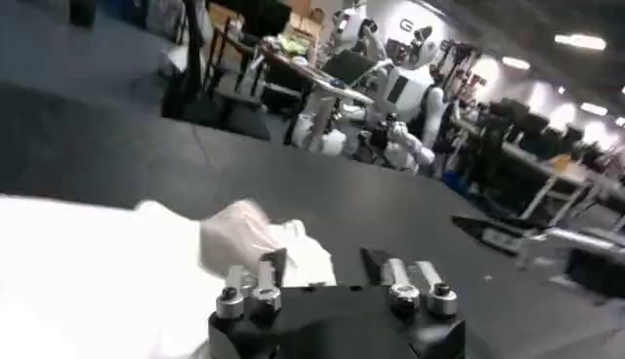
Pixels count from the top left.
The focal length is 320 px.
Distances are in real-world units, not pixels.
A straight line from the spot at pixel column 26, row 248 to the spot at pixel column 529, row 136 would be 4457 mm long.
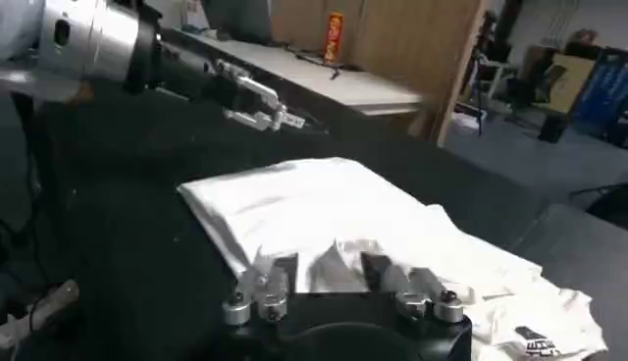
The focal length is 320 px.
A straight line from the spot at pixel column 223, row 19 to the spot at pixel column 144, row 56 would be 1607 mm long.
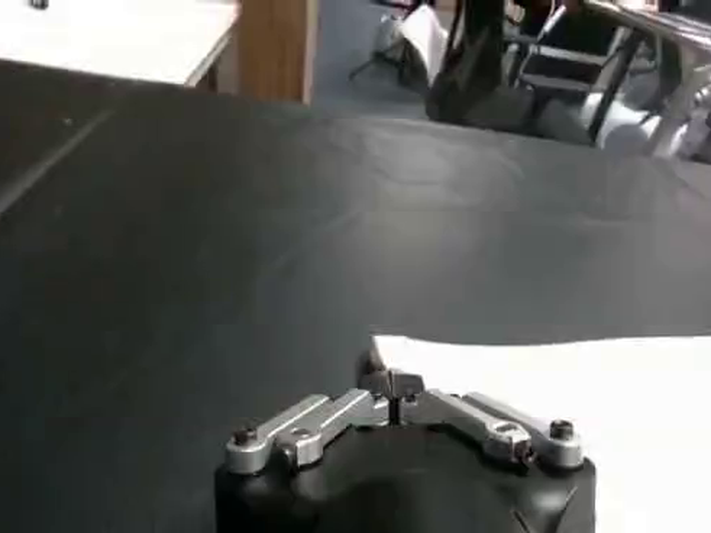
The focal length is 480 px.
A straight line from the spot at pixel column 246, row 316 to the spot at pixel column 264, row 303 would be 14 mm long.
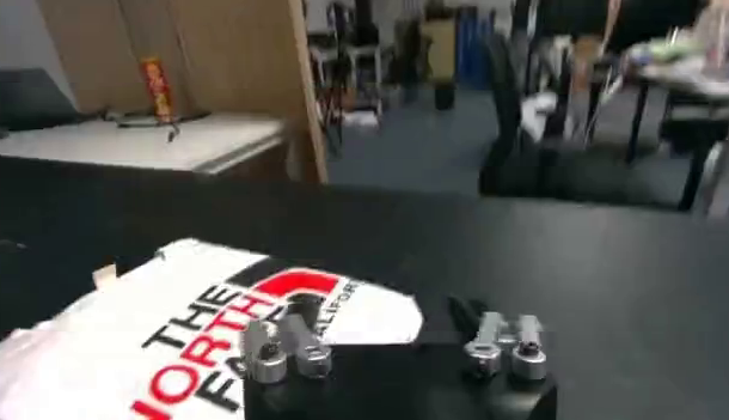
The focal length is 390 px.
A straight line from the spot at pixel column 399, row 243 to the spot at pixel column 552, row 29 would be 2044 mm long.
